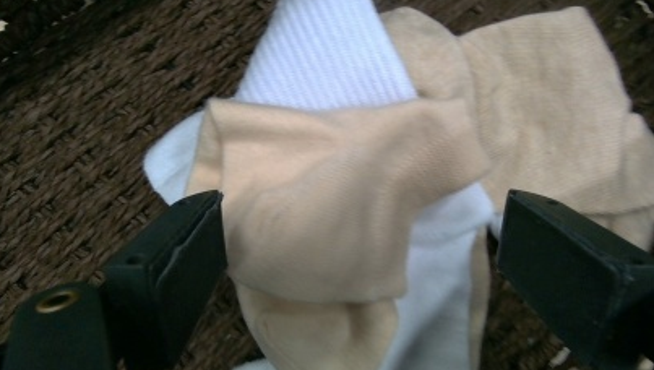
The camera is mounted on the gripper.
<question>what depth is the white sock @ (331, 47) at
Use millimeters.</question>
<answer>Roughly 121 mm</answer>
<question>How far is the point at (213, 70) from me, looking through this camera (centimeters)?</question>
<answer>Roughly 15.3 cm</answer>
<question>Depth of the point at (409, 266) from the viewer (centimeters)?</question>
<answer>Roughly 13.8 cm</answer>
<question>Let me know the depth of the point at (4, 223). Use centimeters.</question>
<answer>Roughly 13.6 cm</answer>
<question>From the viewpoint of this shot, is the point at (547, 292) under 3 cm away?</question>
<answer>No</answer>
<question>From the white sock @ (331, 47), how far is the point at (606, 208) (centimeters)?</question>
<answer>Roughly 12.4 cm</answer>
